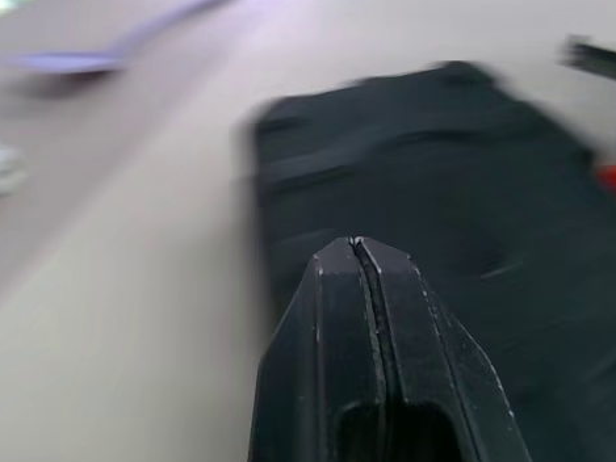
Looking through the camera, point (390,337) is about 65 millimetres away.
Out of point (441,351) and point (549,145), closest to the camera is point (441,351).
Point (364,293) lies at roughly 71 millimetres from the camera.
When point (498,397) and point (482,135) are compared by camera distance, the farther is point (482,135).
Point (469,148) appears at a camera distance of 221 millimetres.
